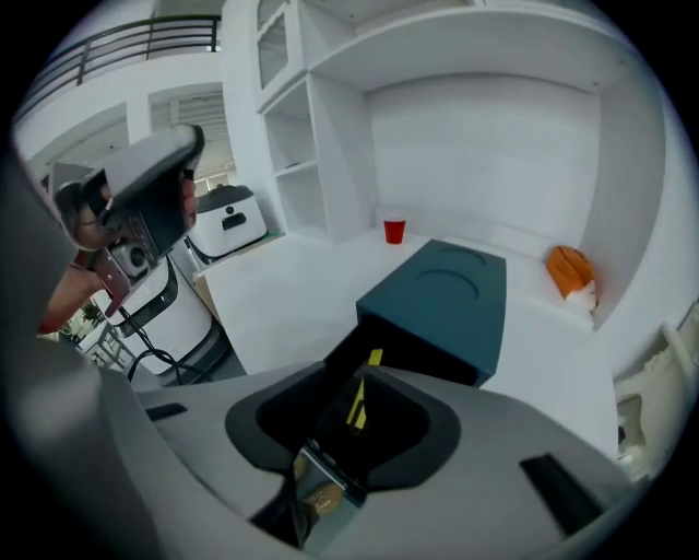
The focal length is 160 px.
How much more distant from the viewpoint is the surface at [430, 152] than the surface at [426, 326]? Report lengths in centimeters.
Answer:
22.6 centimetres
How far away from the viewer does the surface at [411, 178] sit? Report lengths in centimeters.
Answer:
45.0 centimetres
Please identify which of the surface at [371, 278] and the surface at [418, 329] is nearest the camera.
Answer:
the surface at [418, 329]
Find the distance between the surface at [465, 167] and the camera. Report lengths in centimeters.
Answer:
33.5 centimetres
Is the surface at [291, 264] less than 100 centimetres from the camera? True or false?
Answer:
true
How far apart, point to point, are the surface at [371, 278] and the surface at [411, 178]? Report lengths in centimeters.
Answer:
36.2 centimetres
